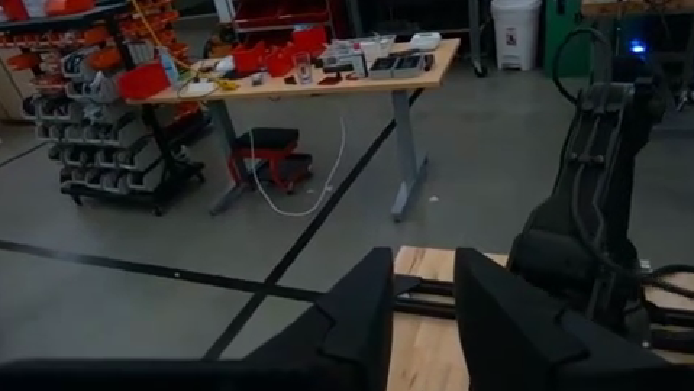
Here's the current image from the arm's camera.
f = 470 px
From the camera, how far is the spot at pixel x=55, y=81 in feet? Number only.
10.8

Does the spot at pixel x=323, y=329 lie beyond 0.09 feet of the camera?
Yes

So how far away from us is the spot at pixel x=406, y=233 in this picture in feet? Number only.
8.6

how far away is the spot at pixel x=73, y=303 from the camera in this shot
Measure in feet. Number only.
8.7

